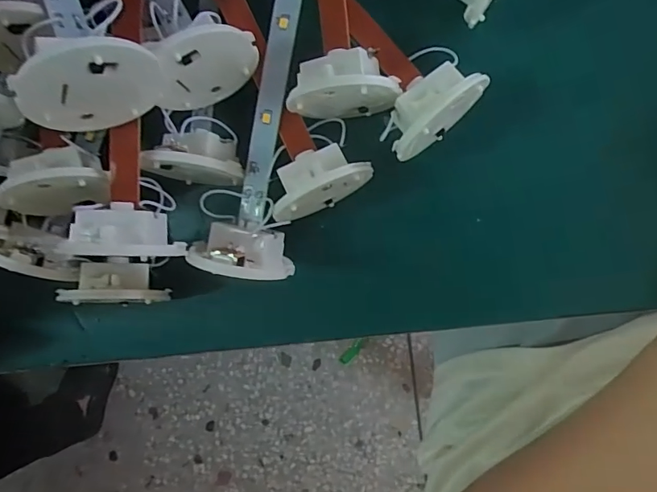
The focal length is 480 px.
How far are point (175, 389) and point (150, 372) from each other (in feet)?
0.217

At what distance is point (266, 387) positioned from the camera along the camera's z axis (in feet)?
3.234

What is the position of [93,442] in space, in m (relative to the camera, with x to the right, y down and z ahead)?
(-0.487, 0.411, 1.038)

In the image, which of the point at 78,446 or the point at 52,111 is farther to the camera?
the point at 78,446

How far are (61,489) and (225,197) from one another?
3.937ft

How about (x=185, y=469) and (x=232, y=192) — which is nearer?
(x=232, y=192)

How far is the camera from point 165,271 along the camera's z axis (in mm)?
199

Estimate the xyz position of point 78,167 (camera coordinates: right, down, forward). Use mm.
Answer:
(-82, -26, 164)

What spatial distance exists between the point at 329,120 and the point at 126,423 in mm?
1075

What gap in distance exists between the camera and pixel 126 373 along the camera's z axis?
1038 mm

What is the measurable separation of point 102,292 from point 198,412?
927 millimetres

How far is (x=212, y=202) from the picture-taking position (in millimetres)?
178

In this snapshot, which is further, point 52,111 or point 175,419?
point 175,419

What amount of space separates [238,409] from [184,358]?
15.4cm

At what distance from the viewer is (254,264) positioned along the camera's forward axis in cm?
17.3

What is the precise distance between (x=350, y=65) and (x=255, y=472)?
1.019 meters

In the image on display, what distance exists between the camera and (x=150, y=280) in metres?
0.190

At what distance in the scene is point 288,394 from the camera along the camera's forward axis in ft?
3.241

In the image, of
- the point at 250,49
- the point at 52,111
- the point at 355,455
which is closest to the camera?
the point at 52,111

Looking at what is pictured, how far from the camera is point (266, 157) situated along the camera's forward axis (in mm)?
176

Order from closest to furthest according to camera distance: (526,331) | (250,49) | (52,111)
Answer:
(52,111) < (250,49) < (526,331)

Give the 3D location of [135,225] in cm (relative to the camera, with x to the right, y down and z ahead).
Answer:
(-6.0, -0.6, 15.5)

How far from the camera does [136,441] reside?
3.619ft
